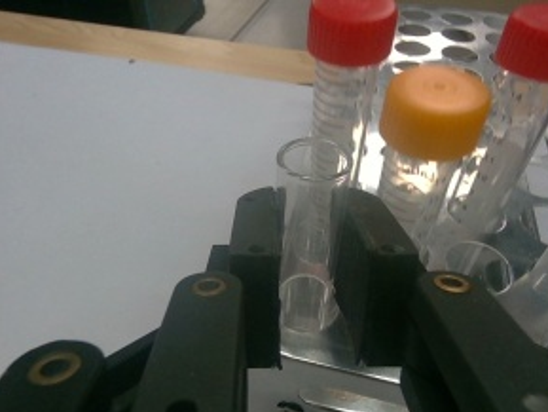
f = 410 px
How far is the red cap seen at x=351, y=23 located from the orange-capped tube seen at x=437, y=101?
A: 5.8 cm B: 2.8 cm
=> B
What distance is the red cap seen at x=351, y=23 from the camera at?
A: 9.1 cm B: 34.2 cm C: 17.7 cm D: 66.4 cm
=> A
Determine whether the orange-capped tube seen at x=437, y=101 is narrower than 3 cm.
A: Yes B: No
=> A
